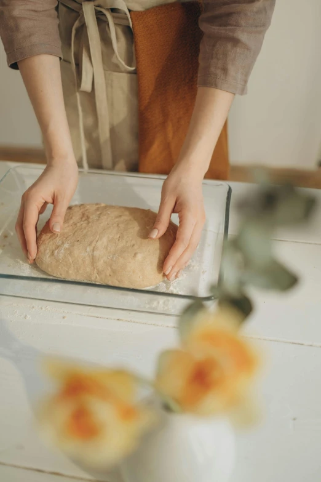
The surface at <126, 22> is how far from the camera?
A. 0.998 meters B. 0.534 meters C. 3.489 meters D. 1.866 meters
A.
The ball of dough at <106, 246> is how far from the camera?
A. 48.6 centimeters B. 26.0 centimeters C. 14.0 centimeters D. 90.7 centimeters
D.
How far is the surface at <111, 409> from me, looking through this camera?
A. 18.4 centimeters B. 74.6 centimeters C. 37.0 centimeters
B.
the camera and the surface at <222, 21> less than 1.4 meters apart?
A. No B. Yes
B.
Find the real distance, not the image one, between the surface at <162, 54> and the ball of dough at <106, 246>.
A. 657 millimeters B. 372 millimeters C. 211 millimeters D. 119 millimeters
B.
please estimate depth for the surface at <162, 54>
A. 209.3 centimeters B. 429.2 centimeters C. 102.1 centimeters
C.
